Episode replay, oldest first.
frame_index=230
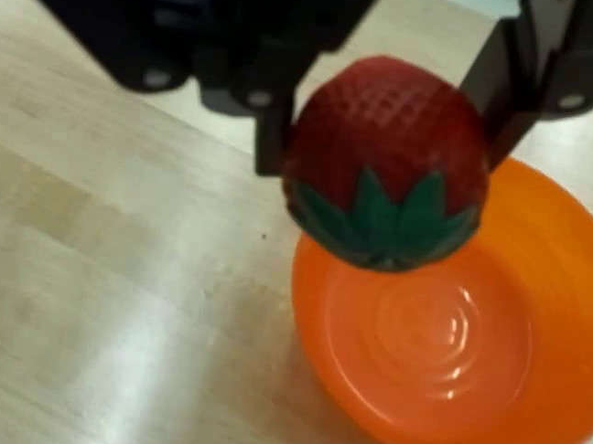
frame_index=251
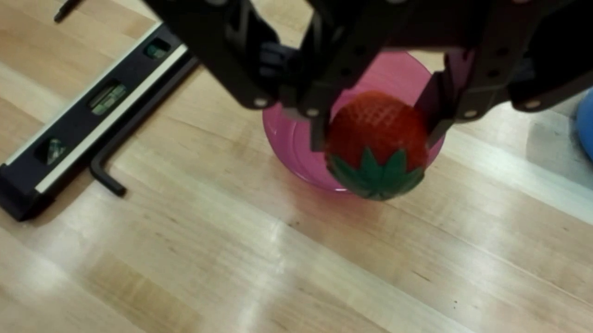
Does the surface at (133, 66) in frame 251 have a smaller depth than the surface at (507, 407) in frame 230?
No.
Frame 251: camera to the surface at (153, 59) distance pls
29.6 centimetres.
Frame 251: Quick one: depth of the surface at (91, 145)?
26.8 centimetres.
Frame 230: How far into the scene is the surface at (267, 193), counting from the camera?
29.1 centimetres.
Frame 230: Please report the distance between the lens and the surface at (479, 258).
26.8 centimetres.
